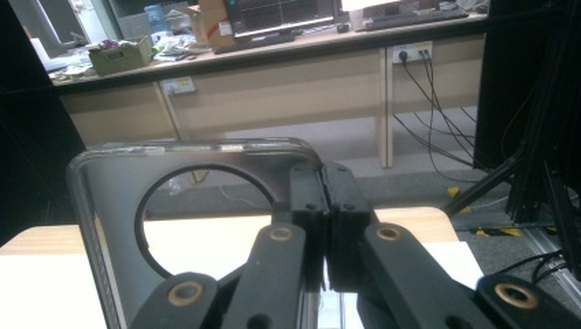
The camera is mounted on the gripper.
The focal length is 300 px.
<question>Determine whether the spot at <21, 196> is positioned at a distance of less than 2 m from the camera.</question>
<answer>yes</answer>
<question>What's the depth of the spot at <355, 159> in this frame? Answer in metres.</question>
<answer>1.86 m</answer>
<question>Depth estimate for the spot at <393, 172>, please. Answer in metres.</question>
<answer>1.68 m</answer>
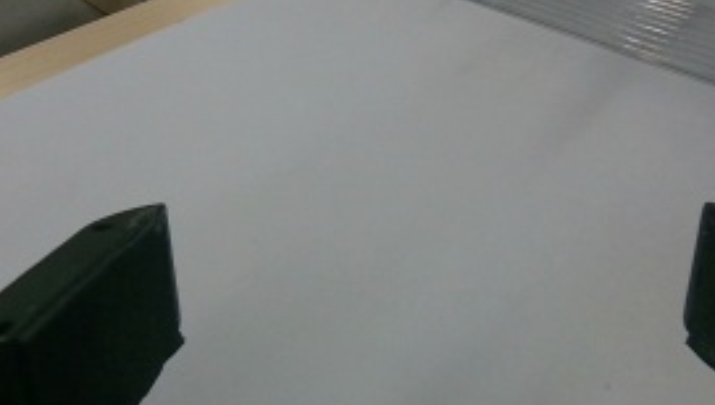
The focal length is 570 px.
<question>Determine whether the spot at <608, 148> is positioned at a distance of less than 0.7 m from the camera.</question>
<answer>yes</answer>
<question>What's the depth of the spot at <38, 159> in this frame? Answer in metres.</question>
<answer>0.31 m</answer>
<question>Depth estimate for the spot at <619, 106>, please. Answer in metres.</question>
<answer>0.32 m</answer>
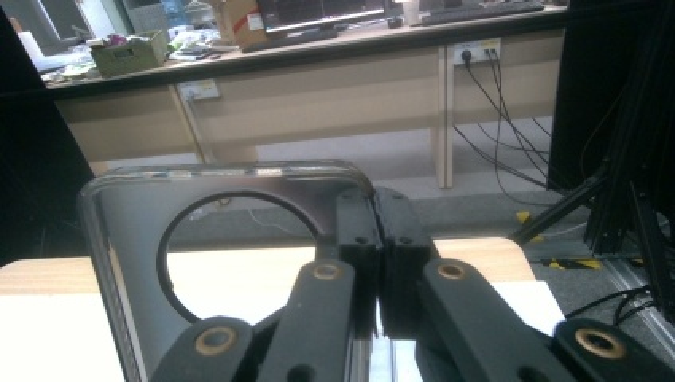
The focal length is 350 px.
<question>Determine whether the spot at <594, 276> is positioned at a distance of less than 2 m from the camera.</question>
<answer>yes</answer>
<question>What's the depth of the spot at <105, 74> in this frame? Answer in metres.</question>
<answer>1.51 m</answer>
<question>Depth estimate for the spot at <336, 88>, please. Answer in metres.</question>
<answer>1.53 m</answer>
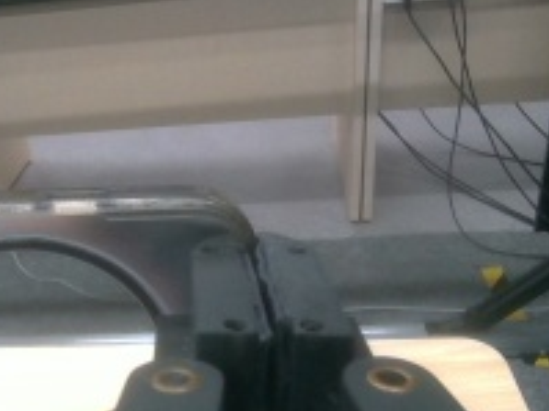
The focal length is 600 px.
<question>Determine whether the spot at <404, 106> is positioned at a distance of less than 2 m from the camera.</question>
<answer>yes</answer>
<question>What's the depth of the spot at <139, 81> in this frame? Answer in metres.</question>
<answer>1.54 m</answer>
<question>Depth estimate for the spot at <266, 100>, please. Answer in metres.</question>
<answer>1.59 m</answer>
